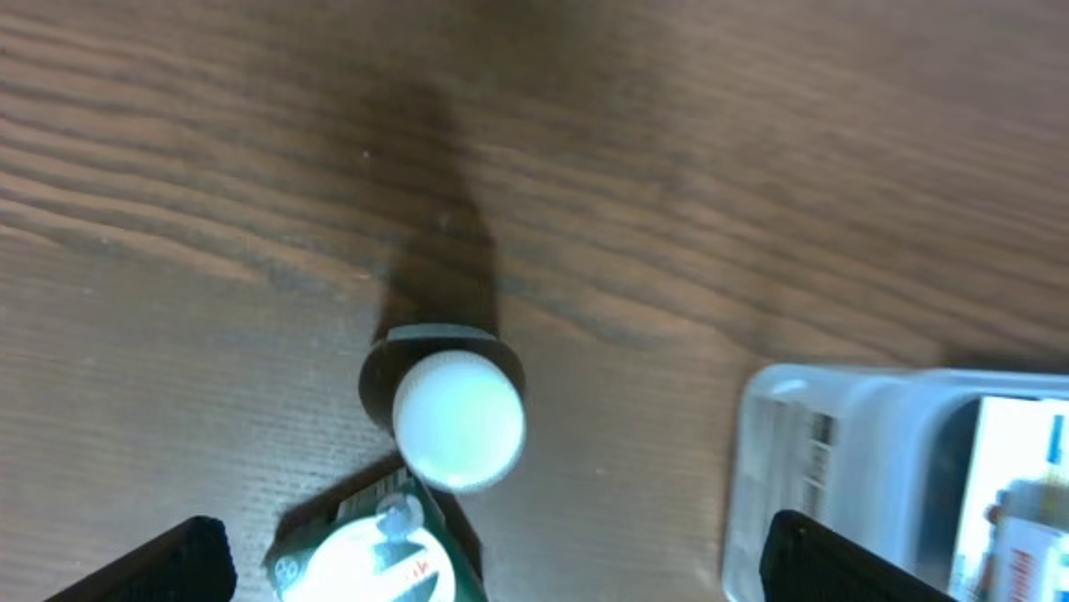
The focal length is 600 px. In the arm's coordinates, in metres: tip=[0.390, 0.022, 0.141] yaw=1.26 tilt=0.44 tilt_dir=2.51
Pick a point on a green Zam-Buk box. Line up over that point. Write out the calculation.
Green Zam-Buk box: pixel (377, 582)
Going straight down, the gripper lands at: (452, 478)
Gap right in the picture ~ -0.019 m
Gap up in the picture ~ -0.065 m
Picture right, in the arm's axes = (cos(yaw), sin(yaw)) = (cos(1.26), sin(1.26)) = (0.306, 0.952)
Picture up, in the arm's axes = (-sin(yaw), cos(yaw)) = (-0.952, 0.306)
Move = gap right * picture right + gap up * picture up = -0.019 * (0.306, 0.952) + (-0.065) * (-0.952, 0.306) = (0.056, -0.038) m
Goal = tip + move = (0.390, 0.022) + (0.056, -0.038) = (0.446, -0.016) m
Length of the move = sqrt(0.056**2 + (-0.038)**2) = 0.068 m
Lined up before moving (within 0.02 m)? 0.068 >= 0.02, so no
